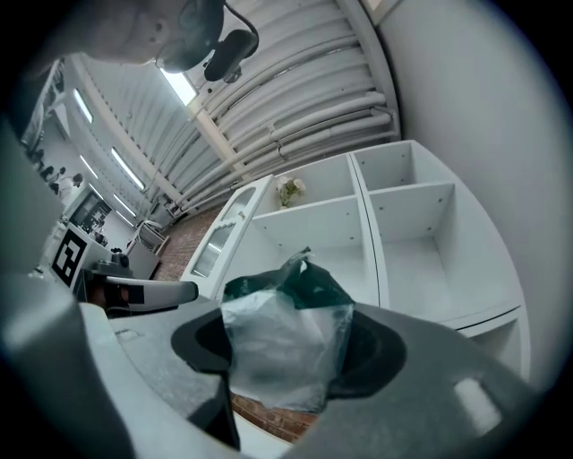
> What's the camera's distance to the surface at <235, 197> (inches)? No need to be exact.
Around 32 inches.
> Find the depth of the surface at <413, 214>. I need it in inches. No need to be exact.
Around 14 inches.
> Please estimate how far the surface at <230, 260> lies from the surface at <413, 214>. I need it in inches. No need to be exact.
That's roughly 25 inches.
> By how much does the camera's distance to the surface at <203, 144> exceed its distance to the surface at <249, 125> (inches)? No need to be exact.
Around 14 inches deeper.
